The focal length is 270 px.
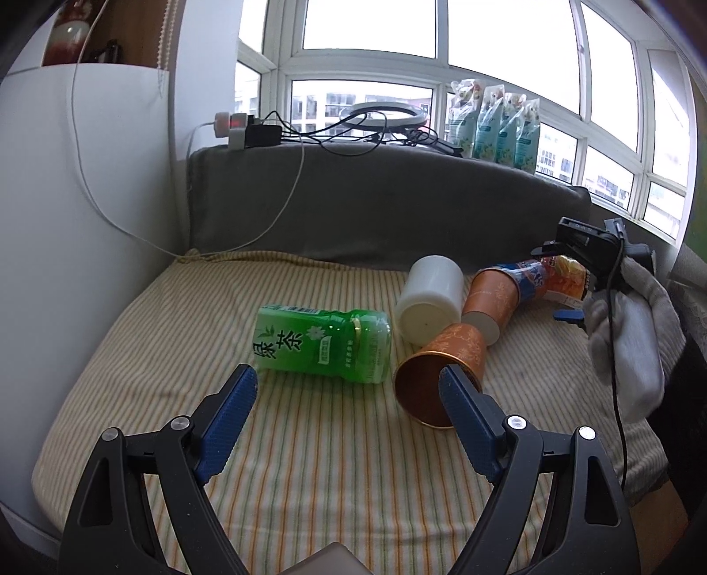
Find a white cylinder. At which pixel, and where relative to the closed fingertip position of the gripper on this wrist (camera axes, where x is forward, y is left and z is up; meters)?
(428, 298), offset (0.128, -0.078, 0.031)

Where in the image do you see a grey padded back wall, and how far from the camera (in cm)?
[376, 204], 44.1 cm

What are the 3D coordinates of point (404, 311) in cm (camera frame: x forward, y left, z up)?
(27.2, -5.7, -1.7)

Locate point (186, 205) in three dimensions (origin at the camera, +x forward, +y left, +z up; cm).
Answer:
(45.2, 32.2, 17.7)

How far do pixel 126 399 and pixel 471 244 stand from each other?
0.57 metres

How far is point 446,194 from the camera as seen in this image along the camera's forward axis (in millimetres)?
431

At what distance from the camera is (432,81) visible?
2.902ft

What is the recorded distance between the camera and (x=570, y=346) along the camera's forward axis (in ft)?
0.93

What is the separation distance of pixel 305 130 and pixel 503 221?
99.5 centimetres

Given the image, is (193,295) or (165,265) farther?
(165,265)

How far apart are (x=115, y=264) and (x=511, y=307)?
0.57m

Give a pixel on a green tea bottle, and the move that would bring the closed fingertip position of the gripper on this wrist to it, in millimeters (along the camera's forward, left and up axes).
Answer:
(322, 343), offset (88, 21, -5)

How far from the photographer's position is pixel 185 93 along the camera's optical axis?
0.37 meters

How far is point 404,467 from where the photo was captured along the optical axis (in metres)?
0.17

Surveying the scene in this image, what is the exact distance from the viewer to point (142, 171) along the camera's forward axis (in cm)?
33.7

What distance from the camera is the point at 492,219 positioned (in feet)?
1.46

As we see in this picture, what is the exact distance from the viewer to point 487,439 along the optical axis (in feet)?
0.22

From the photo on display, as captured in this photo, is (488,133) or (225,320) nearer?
(225,320)

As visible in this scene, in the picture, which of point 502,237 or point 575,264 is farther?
point 502,237

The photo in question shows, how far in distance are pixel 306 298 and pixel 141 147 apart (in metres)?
0.40
